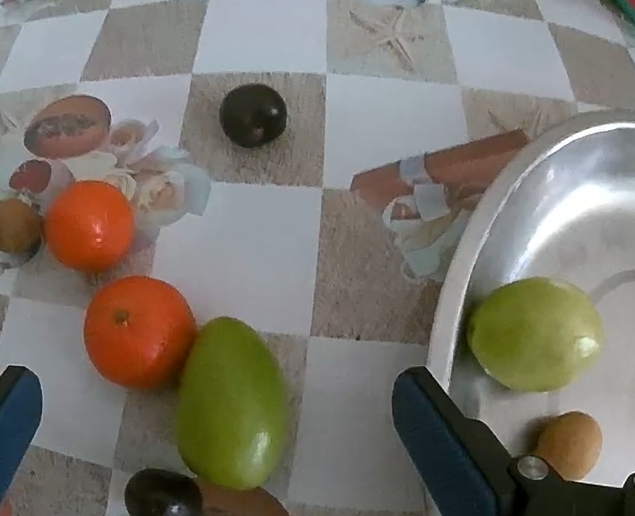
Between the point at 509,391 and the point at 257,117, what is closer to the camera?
the point at 509,391

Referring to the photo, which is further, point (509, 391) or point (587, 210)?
point (587, 210)

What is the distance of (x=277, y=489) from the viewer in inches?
5.90

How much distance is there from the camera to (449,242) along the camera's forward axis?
0.183 metres

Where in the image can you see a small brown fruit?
(569, 443)

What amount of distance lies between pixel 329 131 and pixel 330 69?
0.122 ft

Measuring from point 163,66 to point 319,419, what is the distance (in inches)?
7.30

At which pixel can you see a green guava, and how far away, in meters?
(535, 333), 0.135 meters

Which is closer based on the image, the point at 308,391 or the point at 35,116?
the point at 308,391

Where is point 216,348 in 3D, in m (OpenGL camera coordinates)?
(-0.030, -0.028, -0.139)

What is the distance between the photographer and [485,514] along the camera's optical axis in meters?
0.071

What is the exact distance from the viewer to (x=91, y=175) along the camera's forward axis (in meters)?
0.196

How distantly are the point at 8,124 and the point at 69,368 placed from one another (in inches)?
5.84

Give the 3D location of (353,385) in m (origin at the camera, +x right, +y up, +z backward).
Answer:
(0.014, -0.046, -0.164)

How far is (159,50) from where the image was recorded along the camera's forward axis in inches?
8.67

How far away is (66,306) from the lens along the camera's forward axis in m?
0.173

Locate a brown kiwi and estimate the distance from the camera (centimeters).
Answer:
[13, 224], 16.5 centimeters

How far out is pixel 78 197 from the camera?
155 millimetres

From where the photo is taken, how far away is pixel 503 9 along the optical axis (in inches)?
9.12

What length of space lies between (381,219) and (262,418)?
0.306 ft

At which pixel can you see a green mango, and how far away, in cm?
(233, 405), 13.0 cm

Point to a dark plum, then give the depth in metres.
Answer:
[164, 501], 0.129 metres
